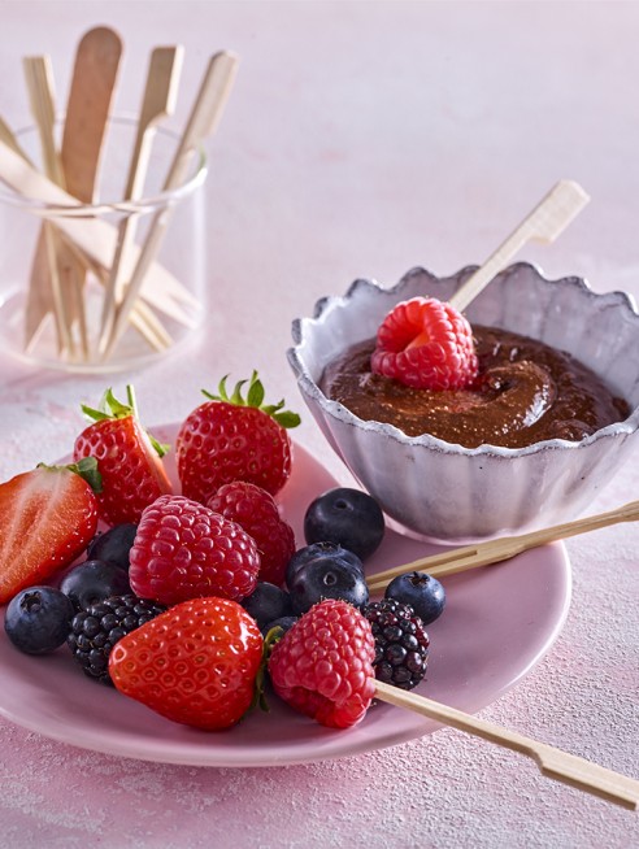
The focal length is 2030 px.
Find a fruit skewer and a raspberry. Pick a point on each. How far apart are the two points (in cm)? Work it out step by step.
Fruit skewer: at (526, 231), depth ≈ 55.5 cm
Raspberry: at (326, 665), depth ≈ 42.9 cm
Difference across the image ≈ 11.7 cm
Depth difference = 55.5 - 42.9 = 12.6 cm
Total distance = sqrt(difference across the image^2 + depth difference^2) = sqrt(11.7^2 + 12.6^2) = 17.2 cm
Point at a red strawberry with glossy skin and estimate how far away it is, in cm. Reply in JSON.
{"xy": [192, 664], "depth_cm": 43.0}
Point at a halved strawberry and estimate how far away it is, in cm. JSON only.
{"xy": [122, 458], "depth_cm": 49.1}
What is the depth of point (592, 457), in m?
0.49
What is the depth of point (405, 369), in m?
0.52
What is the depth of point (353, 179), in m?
0.73
